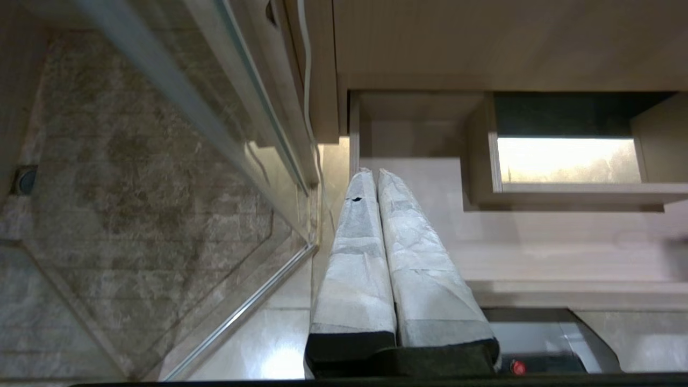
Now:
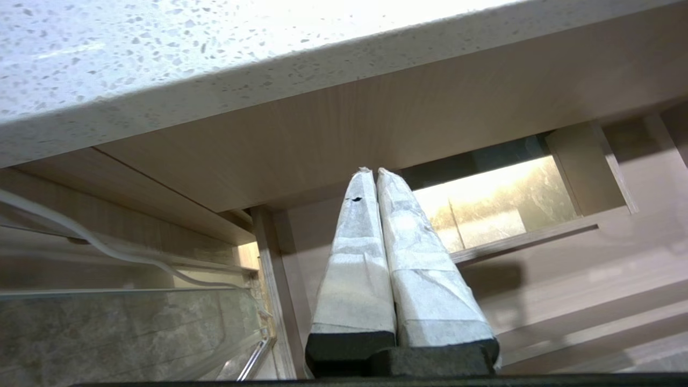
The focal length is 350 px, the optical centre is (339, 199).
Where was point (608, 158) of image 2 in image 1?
out of view
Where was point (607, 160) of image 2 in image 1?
out of view
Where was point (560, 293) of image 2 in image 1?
[610, 263]
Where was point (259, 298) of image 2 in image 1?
[314, 207]
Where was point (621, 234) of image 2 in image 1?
[684, 228]
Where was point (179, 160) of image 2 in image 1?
out of view
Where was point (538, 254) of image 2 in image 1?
[597, 222]
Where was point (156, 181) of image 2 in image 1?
out of view
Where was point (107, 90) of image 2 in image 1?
out of view
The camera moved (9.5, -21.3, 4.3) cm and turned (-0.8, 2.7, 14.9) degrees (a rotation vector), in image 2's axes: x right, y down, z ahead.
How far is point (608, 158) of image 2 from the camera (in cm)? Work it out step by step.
In image 1: out of view, so can't triangulate
Depth by eye ≈ 61.0 cm
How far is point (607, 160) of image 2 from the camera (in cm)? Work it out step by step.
In image 1: out of view, so can't triangulate
Depth by eye ≈ 60.9 cm
